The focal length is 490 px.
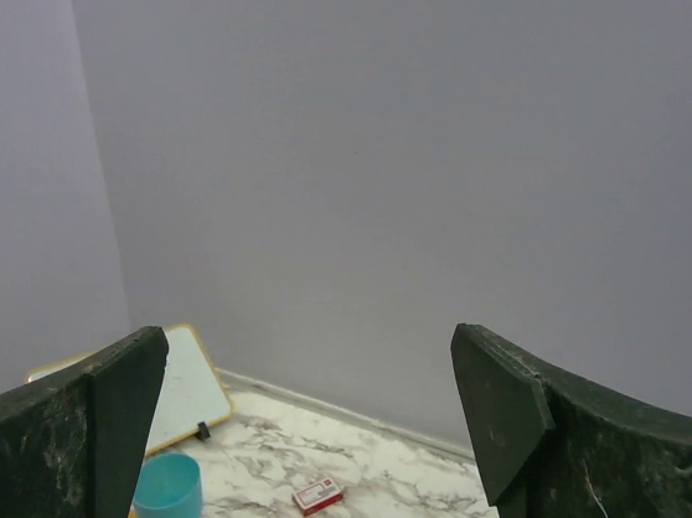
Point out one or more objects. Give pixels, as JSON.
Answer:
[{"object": "blue glass", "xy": [168, 501]}]

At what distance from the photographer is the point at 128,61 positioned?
893mm

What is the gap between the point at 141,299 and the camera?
1.099m

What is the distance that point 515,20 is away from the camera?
0.625 m

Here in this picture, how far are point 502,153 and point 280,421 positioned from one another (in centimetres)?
60.6

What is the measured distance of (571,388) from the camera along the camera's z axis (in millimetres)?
91

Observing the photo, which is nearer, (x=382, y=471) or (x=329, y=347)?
(x=382, y=471)

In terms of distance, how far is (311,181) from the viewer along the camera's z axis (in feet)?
2.692

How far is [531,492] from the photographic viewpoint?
9.5 centimetres

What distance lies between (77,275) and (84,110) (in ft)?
1.084

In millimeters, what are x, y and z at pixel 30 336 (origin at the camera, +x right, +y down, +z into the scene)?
(-604, 148, 904)

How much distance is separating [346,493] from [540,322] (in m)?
0.399

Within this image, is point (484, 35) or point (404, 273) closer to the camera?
point (484, 35)

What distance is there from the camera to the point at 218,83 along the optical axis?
83.1cm

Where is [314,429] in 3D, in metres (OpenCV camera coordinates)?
(-0.058, 0.313, 0.886)

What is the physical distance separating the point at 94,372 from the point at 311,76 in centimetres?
72.6

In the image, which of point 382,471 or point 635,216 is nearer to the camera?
point 635,216

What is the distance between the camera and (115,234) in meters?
1.060
